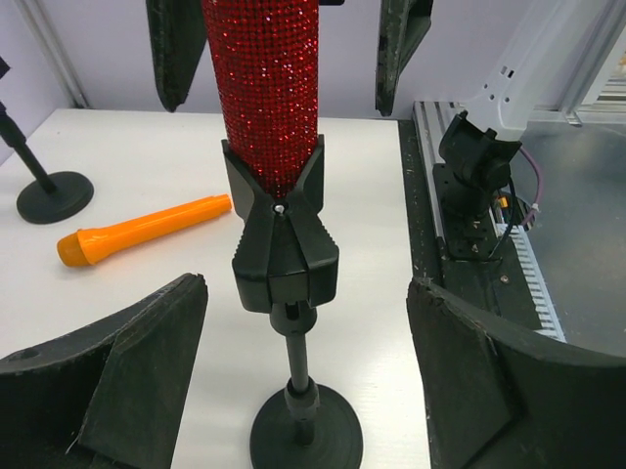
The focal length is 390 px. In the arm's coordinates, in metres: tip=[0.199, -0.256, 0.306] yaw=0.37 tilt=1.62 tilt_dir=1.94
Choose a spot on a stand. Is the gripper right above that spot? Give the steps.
Stand: at (294, 439)
Going straight down, the gripper lands at: (305, 283)
Error right in the image ≈ -0.026 m
Error up in the image ≈ 0.014 m, after correcting for the viewing angle (in raw pixels, the point is below the landing spot)
Image right, in the arm's axes = (cos(yaw), sin(yaw)) = (cos(0.37), sin(0.37)) = (0.932, 0.362)
Image up, in the arm's axes = (-sin(yaw), cos(yaw)) = (-0.362, 0.932)
Move = error right · image right + error up · image up = -0.026 · (0.932, 0.362) + 0.014 · (-0.362, 0.932) = (-0.029, 0.004) m
Target = tip + move = (0.199, -0.256) + (-0.029, 0.004) = (0.170, -0.252) m
Length of the move = √((-0.029)² + 0.004²) = 0.029 m
Lined up (within 0.02 m)? 0.029 ≥ 0.02, so no
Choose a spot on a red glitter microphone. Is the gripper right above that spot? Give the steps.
Red glitter microphone: at (261, 41)
Going straight down, the gripper lands at: (305, 283)
Error right in the image ≈ -0.010 m
Error up in the image ≈ 0.038 m
Image right, in the arm's axes = (cos(yaw), sin(yaw)) = (cos(0.37), sin(0.37)) = (0.932, 0.362)
Image up, in the arm's axes = (-sin(yaw), cos(yaw)) = (-0.362, 0.932)
Move = error right · image right + error up · image up = -0.010 · (0.932, 0.362) + 0.038 · (-0.362, 0.932) = (-0.023, 0.032) m
Target = tip + move = (0.199, -0.256) + (-0.023, 0.032) = (0.176, -0.224) m
Length of the move = √((-0.023)² + 0.032²) = 0.039 m
Lined up (within 0.02 m)? 0.039 ≥ 0.02, so no
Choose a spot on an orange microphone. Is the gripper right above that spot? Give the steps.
Orange microphone: at (83, 248)
Going straight down, the gripper lands at: (305, 283)
Error right in the image ≈ -0.300 m
Error up in the image ≈ 0.232 m
Image right, in the arm's axes = (cos(yaw), sin(yaw)) = (cos(0.37), sin(0.37)) = (0.932, 0.362)
Image up, in the arm's axes = (-sin(yaw), cos(yaw)) = (-0.362, 0.932)
Move = error right · image right + error up · image up = -0.300 · (0.932, 0.362) + 0.232 · (-0.362, 0.932) = (-0.364, 0.108) m
Target = tip + move = (0.199, -0.256) + (-0.364, 0.108) = (-0.165, -0.148) m
Length of the move = √((-0.364)² + 0.108²) = 0.380 m
Lined up (within 0.02 m)? 0.380 ≥ 0.02, so no
